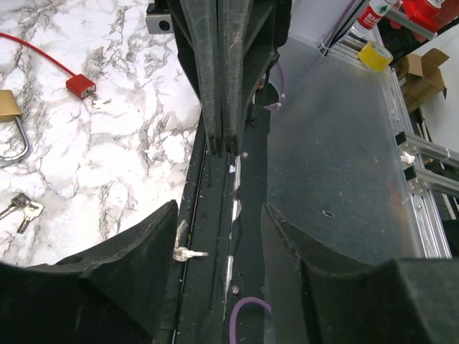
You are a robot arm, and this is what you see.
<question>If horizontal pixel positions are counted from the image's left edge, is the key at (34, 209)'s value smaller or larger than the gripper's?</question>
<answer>smaller</answer>
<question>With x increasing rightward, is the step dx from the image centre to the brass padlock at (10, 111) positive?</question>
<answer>no</answer>
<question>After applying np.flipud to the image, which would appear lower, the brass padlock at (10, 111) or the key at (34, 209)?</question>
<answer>the brass padlock</answer>
